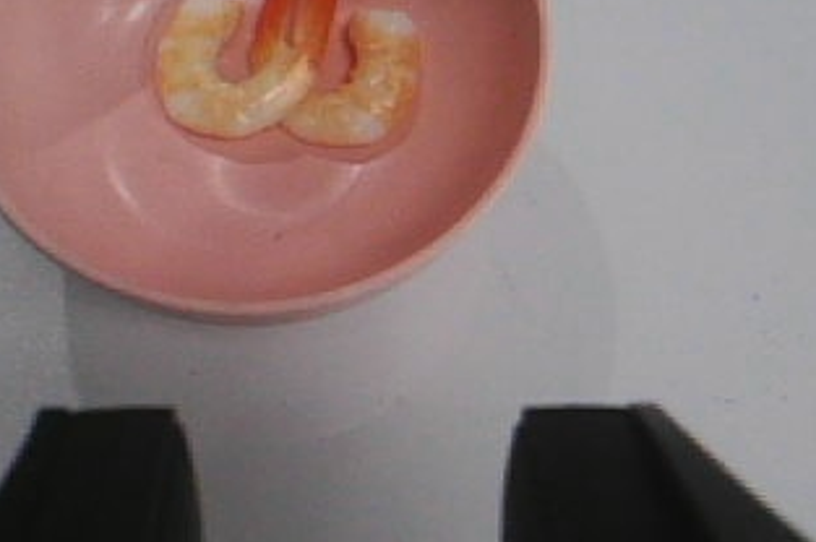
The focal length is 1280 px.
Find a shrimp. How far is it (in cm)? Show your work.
Position in the image: (355, 115)
Edge pixels: (326, 144), (410, 19)
Span in pixels = sqrt((410 - 326)^2 + (144 - 19)^2) = 151 px
Real span: about 4.0 cm
Depth = focal length * real span / span in pixels = 1280 * 4.0 / 151 = 33.9 cm
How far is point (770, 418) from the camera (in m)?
0.31
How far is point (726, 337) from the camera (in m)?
0.32
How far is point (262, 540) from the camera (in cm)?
29.6
